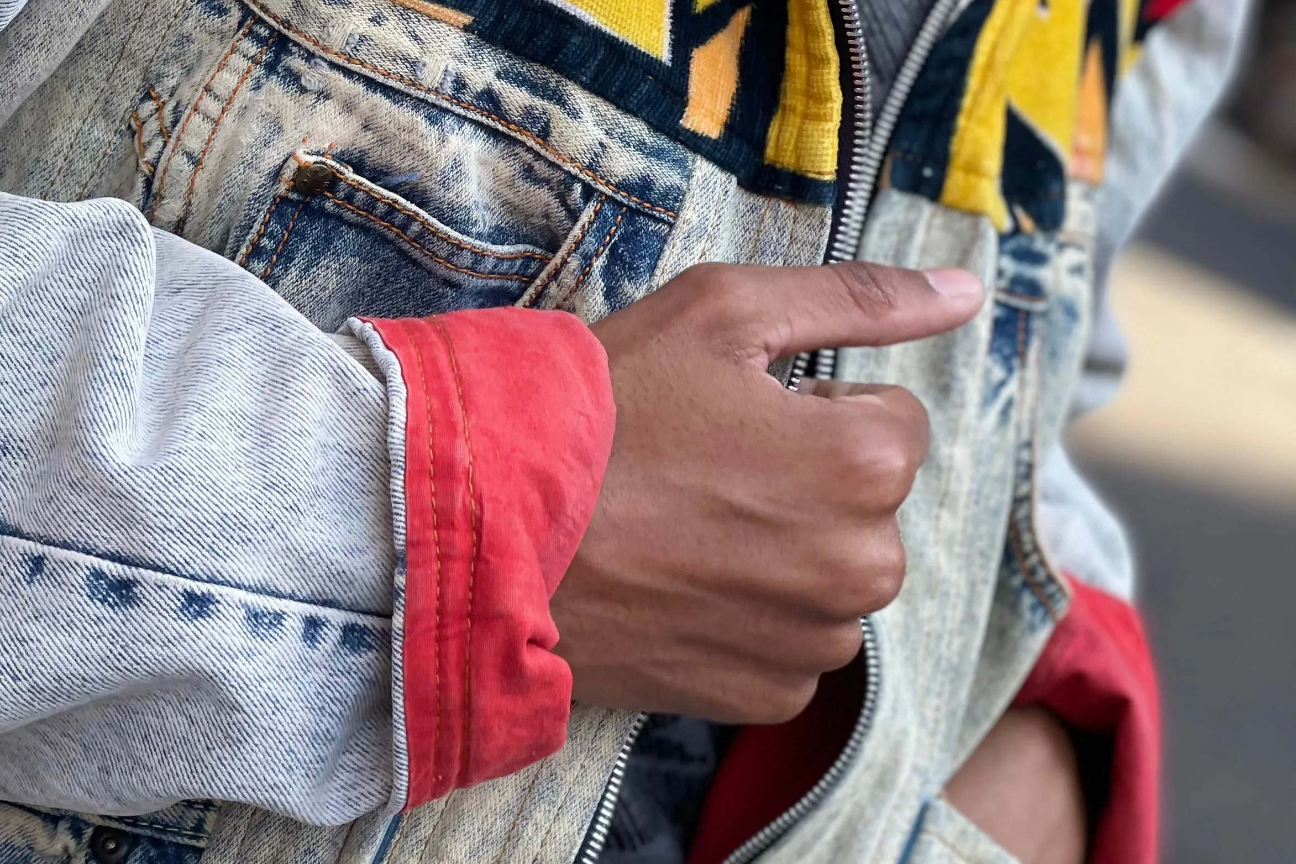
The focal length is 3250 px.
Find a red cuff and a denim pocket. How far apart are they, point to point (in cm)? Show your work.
Red cuff: at (492, 530), depth ≈ 85.4 cm
Denim pocket: at (387, 174), depth ≈ 90.8 cm
Gap in the image plane ≈ 9.8 cm
Depth gap = 90.8 − 85.4 = 5.4 cm
Straight-line distance = √(gap in the image plane² + depth gap²) = √(9.8² + 5.4²) = 11.2 cm
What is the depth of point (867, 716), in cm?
103.2
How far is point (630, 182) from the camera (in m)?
0.924
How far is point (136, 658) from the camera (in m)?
0.839
